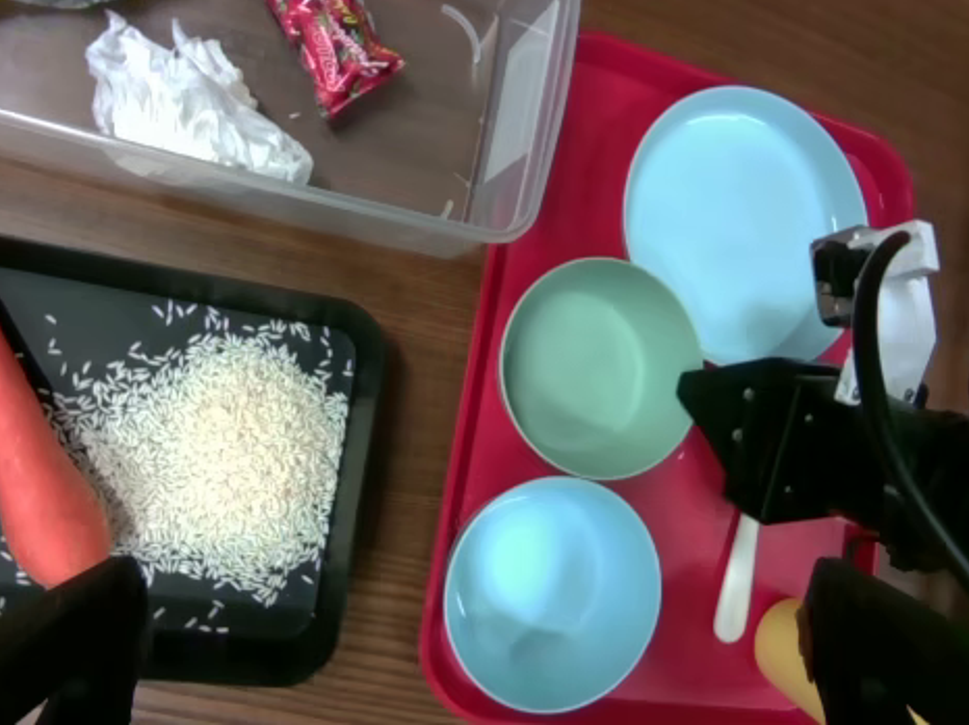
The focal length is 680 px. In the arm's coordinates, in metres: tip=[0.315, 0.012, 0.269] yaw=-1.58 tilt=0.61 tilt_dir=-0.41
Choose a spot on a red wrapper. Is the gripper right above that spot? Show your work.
Red wrapper: at (317, 7)
Where the gripper would land: (343, 462)
Offset right in the image ≈ -0.022 m
Offset up in the image ≈ 0.238 m
Image right, in the arm's axes = (cos(yaw), sin(yaw)) = (cos(-1.58), sin(-1.58)) = (-0.009, -1.000)
Image up, in the arm's axes = (-sin(yaw), cos(yaw)) = (1.000, -0.009)
Move = offset right × image right + offset up × image up = -0.022 × (-0.009, -1.000) + 0.238 × (1.000, -0.009) = (0.238, 0.020) m
Goal = tip + move = (0.315, 0.012) + (0.238, 0.020) = (0.553, 0.032) m
Length of the move = √(0.238² + 0.020²) = 0.239 m
Lined up (within 0.02 m)? 0.239 ≥ 0.02, so no
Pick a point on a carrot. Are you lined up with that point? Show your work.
Carrot: at (53, 518)
Where the gripper would land: (343, 462)
Offset right in the image ≈ -0.127 m
Offset up in the image ≈ -0.021 m
Image right, in the arm's axes = (cos(yaw), sin(yaw)) = (cos(-1.58), sin(-1.58)) = (-0.009, -1.000)
Image up, in the arm's axes = (-sin(yaw), cos(yaw)) = (1.000, -0.009)
Move = offset right × image right + offset up × image up = -0.127 × (-0.009, -1.000) + (-0.021) × (1.000, -0.009) = (-0.020, 0.127) m
Goal = tip + move = (0.315, 0.012) + (-0.020, 0.127) = (0.295, 0.139) m
Length of the move = √((-0.020)² + 0.127²) = 0.129 m
Lined up (within 0.02 m)? 0.129 ≥ 0.02, so no
